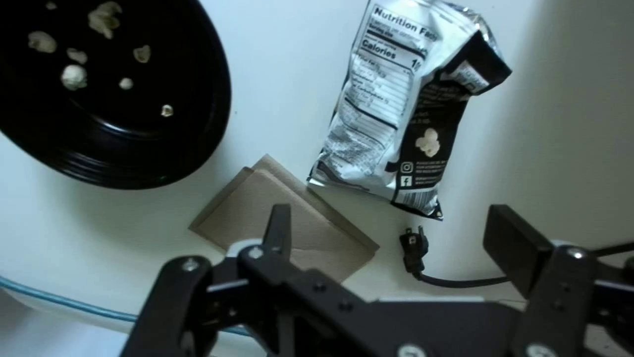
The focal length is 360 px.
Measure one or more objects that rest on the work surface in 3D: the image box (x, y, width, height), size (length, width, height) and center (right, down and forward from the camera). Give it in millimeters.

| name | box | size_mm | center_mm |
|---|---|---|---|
| black power plug | [399, 226, 30, 47] | [47, 24, 23] | [99, 70, 374] |

